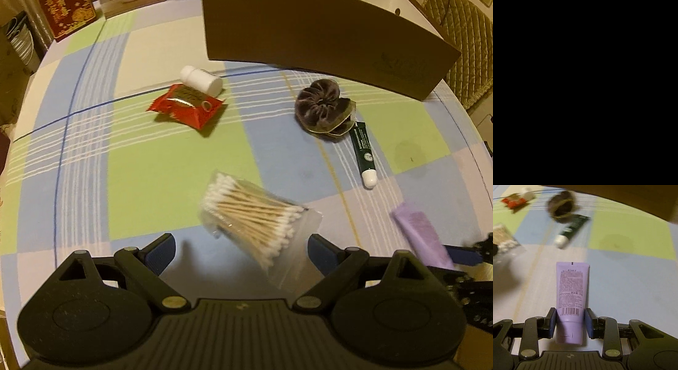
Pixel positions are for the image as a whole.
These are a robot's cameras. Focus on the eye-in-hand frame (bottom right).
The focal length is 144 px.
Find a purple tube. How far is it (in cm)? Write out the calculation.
Location: (571, 292)
Endpoints: (556, 303), (586, 304)
Span in pixels = √((586 - 556)² + (304 - 303)²) = 30 px
Physical span ≈ 3.1 cm
Distance from the camera = focal length × physical span / span in pixels = 144 × 3.1 / 30 = 14.9 cm
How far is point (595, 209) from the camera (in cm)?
25.7
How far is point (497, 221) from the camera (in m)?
0.291
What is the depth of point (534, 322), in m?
0.090
